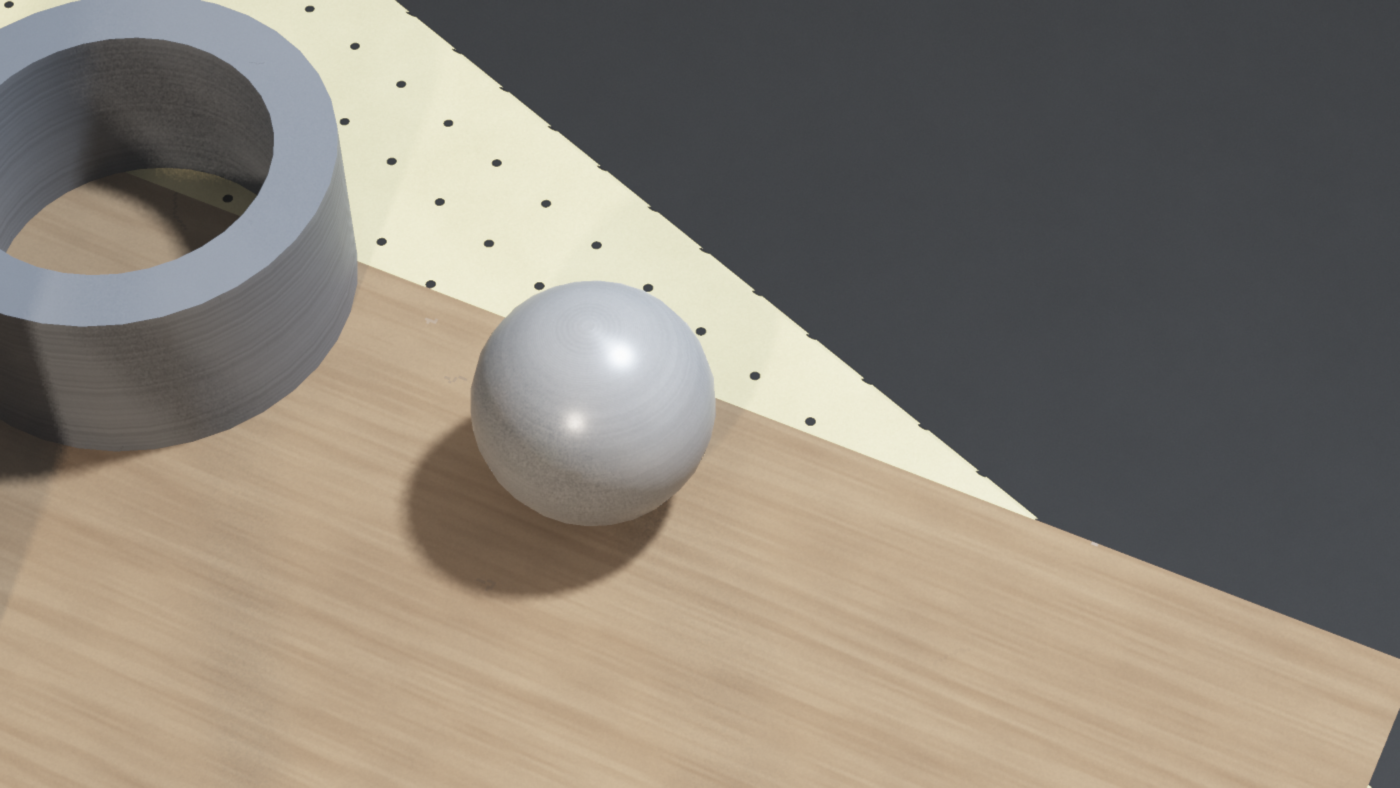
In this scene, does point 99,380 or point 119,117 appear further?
point 119,117

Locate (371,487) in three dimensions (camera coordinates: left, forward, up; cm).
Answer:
(7.8, 72.2, -2.2)

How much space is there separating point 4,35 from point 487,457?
6.68 inches

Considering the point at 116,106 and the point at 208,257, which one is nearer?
the point at 208,257

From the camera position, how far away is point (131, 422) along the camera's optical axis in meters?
0.720

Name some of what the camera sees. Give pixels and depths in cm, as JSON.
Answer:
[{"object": "ball", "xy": [592, 403], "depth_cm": 67.2}]

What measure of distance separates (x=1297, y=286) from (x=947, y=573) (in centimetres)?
126.0

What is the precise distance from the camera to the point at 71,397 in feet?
2.340

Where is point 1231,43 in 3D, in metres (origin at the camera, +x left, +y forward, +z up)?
(-0.359, 2.048, 0.237)

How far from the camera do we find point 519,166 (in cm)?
78.4

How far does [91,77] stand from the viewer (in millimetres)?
755

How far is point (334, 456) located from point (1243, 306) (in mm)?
1260

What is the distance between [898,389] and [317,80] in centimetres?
115.8

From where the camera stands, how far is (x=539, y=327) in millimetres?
681

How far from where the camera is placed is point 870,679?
687 millimetres

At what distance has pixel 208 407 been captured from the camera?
72.3 cm

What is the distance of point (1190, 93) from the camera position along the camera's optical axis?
2.020 metres
